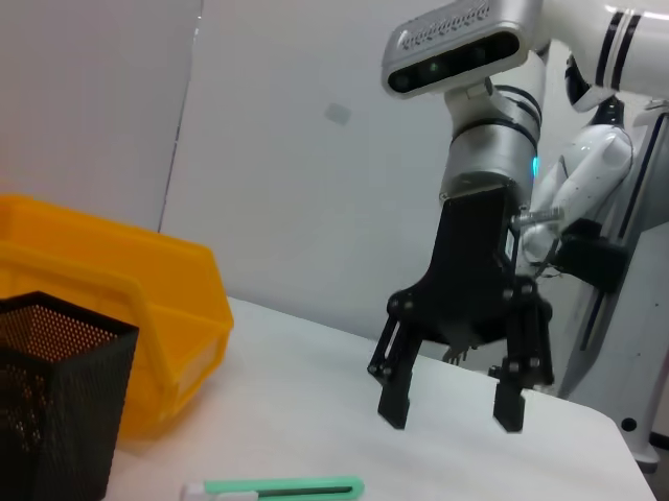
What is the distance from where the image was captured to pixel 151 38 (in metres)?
0.709

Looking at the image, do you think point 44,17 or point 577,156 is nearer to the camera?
point 44,17

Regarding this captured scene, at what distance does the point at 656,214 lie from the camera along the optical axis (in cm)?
182.6

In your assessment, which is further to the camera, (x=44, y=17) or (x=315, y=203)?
(x=315, y=203)

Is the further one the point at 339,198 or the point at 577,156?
the point at 577,156

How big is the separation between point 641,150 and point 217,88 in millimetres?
1466

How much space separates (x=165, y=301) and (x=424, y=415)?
0.878 feet

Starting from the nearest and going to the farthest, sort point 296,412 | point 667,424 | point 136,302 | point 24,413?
1. point 24,413
2. point 136,302
3. point 296,412
4. point 667,424

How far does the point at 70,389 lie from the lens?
314 millimetres

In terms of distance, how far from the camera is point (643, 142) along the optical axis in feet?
6.049

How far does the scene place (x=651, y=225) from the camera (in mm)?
1833

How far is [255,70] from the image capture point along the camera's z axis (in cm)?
80.0

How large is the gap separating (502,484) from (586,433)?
0.198 meters

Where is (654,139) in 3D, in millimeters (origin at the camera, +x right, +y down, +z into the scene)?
(923, -322, 1812)

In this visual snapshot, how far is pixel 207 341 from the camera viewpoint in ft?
1.635

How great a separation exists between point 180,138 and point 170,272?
330 millimetres

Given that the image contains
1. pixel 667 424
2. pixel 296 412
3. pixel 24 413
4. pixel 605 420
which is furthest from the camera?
pixel 667 424

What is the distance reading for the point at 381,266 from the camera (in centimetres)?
81.6

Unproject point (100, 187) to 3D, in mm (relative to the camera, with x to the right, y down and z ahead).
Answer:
(-245, -72, 693)

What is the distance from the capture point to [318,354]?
0.702m

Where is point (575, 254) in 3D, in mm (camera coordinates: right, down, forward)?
(740, 2, 1912)

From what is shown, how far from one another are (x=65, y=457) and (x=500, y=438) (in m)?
0.411

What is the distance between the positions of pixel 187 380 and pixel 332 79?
461 millimetres
